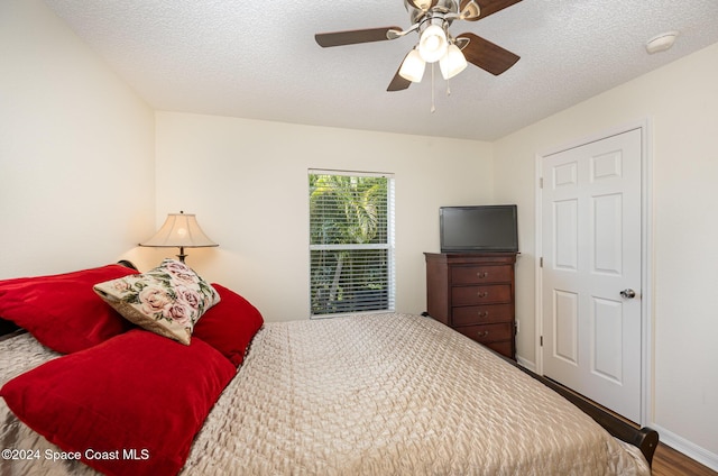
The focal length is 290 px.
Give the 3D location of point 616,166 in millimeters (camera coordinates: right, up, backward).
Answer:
(1920, 531, -2150)

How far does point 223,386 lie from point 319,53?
183cm

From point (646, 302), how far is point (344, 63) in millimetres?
2582

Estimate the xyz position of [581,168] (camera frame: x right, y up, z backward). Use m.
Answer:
(1.86, 0.58, -2.40)

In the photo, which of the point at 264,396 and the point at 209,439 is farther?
the point at 264,396

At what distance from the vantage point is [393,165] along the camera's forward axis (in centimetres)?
312

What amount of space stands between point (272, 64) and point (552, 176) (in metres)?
2.55

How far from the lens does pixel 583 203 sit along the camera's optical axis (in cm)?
239

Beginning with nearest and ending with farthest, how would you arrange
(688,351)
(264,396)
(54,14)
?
1. (264,396)
2. (54,14)
3. (688,351)

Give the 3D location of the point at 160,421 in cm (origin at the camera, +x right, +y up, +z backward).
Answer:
(-50, -47, -73)

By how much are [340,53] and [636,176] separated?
2196 millimetres

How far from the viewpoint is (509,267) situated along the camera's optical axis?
2.89 meters

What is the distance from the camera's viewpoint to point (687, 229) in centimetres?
178

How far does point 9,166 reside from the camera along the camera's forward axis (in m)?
1.22

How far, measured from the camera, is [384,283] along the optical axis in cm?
315

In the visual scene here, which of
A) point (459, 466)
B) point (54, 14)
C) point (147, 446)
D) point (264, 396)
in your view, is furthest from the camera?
point (54, 14)

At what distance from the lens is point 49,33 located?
142 centimetres

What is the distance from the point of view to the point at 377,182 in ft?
10.2

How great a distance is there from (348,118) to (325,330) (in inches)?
75.9

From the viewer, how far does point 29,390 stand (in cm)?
66

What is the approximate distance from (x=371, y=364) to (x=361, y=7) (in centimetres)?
172

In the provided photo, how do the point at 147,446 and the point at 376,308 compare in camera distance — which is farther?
the point at 376,308

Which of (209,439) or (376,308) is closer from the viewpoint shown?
(209,439)
